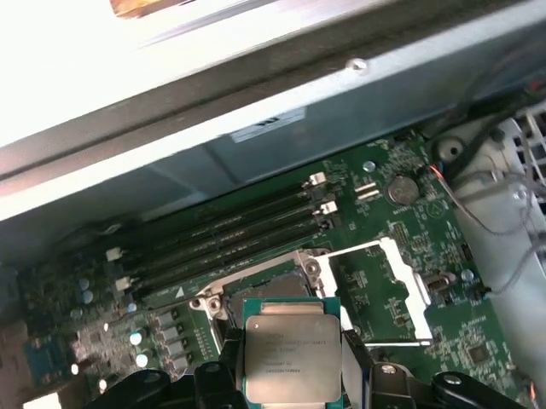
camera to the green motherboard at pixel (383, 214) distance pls Approx. 0.236 m.
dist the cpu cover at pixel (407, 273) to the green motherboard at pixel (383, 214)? Approx. 0.064 m.
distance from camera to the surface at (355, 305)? Approx. 0.231 m.
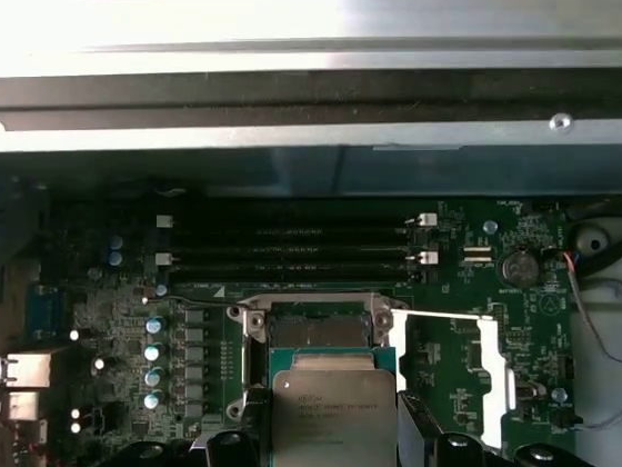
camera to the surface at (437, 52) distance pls Approx. 0.282 m.
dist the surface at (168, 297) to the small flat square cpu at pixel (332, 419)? Approx. 0.138 m.
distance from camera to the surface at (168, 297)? Approx. 0.249 m.
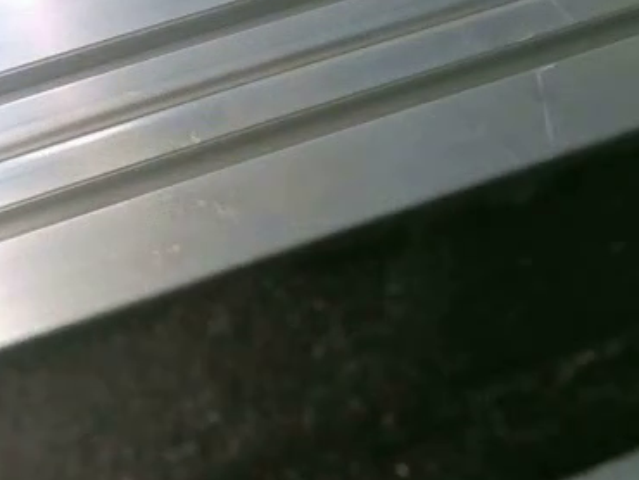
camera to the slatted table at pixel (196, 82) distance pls Approx. 0.208 m.
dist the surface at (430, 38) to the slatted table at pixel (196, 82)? Approx. 0.076 m.
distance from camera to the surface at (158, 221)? Approx. 0.203 m.
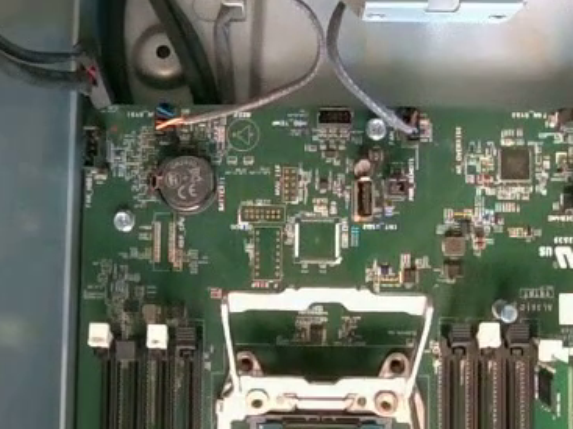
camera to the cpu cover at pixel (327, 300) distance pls Approx. 0.228 m.
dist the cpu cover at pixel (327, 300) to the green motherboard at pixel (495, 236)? Approx. 0.067 m.
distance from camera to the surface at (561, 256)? Approx. 0.228 m.
